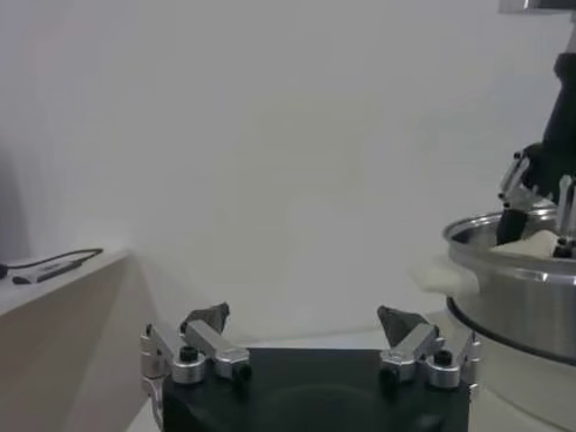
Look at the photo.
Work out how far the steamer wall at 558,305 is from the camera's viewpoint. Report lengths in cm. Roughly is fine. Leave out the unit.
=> 26
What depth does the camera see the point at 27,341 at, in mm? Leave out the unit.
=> 772
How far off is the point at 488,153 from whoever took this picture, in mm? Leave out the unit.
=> 647
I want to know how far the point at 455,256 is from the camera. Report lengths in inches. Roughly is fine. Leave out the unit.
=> 14
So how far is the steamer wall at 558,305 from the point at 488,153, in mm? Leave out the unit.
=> 450
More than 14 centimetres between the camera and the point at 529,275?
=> yes
